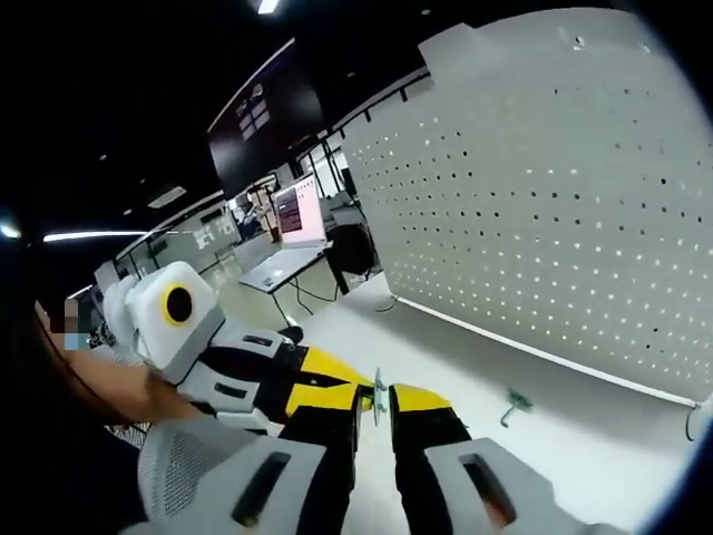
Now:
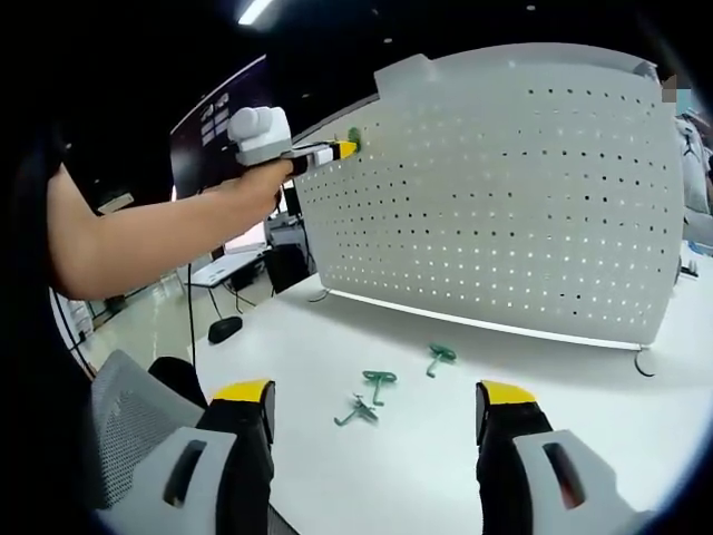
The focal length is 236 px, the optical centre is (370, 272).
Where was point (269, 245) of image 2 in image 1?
[329, 241]
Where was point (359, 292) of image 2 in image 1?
[428, 303]
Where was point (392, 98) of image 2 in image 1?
[470, 81]
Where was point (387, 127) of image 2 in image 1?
[467, 120]
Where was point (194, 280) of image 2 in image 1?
[250, 280]
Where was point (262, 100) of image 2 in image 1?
[302, 88]
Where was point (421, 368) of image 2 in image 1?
[496, 414]
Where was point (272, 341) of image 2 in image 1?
hidden
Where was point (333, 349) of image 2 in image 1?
[404, 380]
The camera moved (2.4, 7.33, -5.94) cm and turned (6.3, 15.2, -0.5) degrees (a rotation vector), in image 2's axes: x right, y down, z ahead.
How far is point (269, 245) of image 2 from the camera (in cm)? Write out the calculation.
In image 1: (329, 241)
Lens distortion: too large to triangulate
Depth ≈ 75.1 cm
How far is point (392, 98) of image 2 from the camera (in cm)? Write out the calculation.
In image 1: (470, 81)
Lens distortion: too large to triangulate
Depth ≈ 27.8 cm
